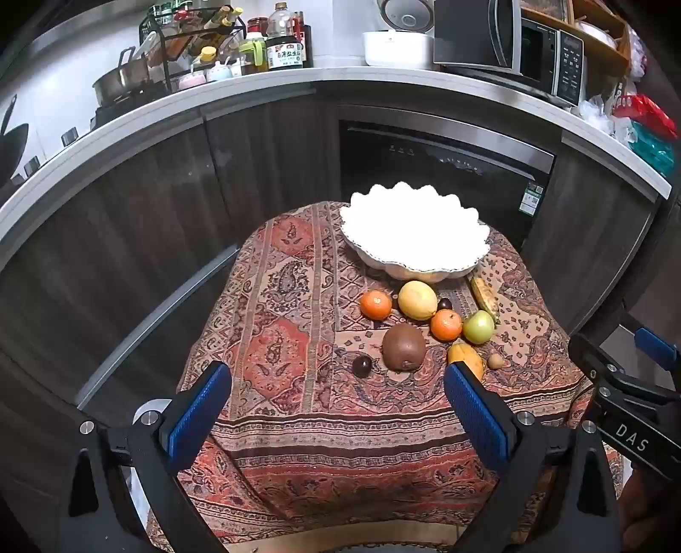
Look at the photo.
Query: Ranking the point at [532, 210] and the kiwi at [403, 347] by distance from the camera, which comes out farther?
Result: point at [532, 210]
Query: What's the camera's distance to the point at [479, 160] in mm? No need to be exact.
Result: 515
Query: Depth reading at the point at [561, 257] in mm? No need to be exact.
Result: 514
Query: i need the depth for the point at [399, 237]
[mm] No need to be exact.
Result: 515
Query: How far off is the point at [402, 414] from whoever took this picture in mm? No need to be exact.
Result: 287
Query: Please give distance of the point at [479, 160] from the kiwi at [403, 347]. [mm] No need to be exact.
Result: 515
